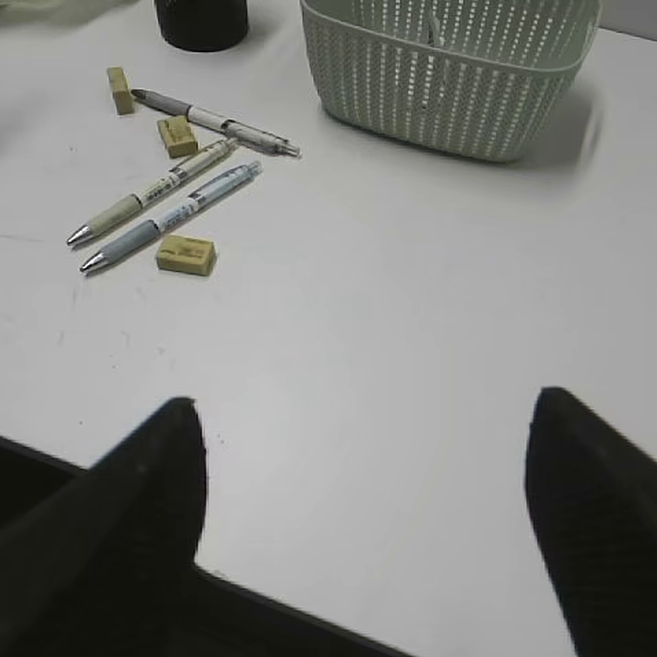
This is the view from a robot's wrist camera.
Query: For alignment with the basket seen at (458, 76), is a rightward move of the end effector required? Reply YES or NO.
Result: YES
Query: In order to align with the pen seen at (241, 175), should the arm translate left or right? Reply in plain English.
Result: My answer: left.
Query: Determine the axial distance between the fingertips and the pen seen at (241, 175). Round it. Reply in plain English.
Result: About 38 centimeters.
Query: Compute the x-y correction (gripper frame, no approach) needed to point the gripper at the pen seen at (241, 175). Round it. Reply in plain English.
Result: The gripper should go 8 centimeters left and 4 centimeters down.
